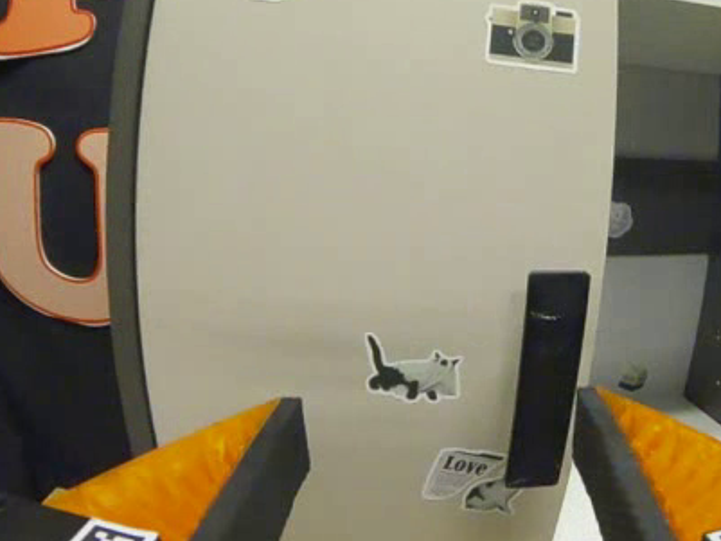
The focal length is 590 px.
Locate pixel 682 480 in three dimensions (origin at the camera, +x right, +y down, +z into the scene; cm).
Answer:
(6.3, 5.5, 10.1)

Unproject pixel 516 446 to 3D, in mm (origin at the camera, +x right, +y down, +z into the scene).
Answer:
(80, 113, 295)

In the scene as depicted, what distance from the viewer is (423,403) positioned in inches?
12.79

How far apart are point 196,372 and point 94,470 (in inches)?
29.23

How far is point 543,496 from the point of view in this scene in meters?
0.345

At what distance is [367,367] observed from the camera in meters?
0.319

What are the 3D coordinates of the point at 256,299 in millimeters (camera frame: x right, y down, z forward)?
(-57, 19, 311)

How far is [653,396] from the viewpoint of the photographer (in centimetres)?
65.0

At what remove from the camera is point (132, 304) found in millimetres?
314

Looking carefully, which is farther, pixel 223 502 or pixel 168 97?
pixel 168 97

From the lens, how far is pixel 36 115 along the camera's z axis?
680mm

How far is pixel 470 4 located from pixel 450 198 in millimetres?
117

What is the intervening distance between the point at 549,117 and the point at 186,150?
0.194 meters

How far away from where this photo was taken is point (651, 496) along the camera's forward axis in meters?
0.098

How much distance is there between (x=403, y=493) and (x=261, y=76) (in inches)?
11.61

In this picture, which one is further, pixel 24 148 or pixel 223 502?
pixel 24 148

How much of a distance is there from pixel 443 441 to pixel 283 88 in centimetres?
24.5

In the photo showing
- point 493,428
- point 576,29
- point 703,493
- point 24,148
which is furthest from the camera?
point 24,148

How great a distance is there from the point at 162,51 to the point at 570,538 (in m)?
0.486

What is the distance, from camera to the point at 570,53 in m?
0.266

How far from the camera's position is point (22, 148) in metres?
0.690

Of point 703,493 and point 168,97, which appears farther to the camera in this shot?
point 168,97

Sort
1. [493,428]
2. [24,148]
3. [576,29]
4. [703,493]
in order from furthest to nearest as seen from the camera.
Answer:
[24,148]
[493,428]
[576,29]
[703,493]
